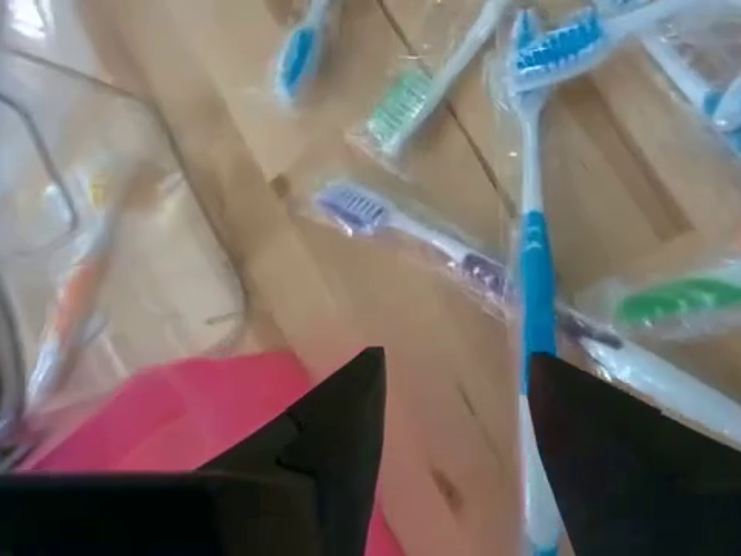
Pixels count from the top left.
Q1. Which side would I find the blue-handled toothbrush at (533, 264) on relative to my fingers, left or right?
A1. Should be right.

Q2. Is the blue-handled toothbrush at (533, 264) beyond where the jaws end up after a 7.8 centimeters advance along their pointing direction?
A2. no

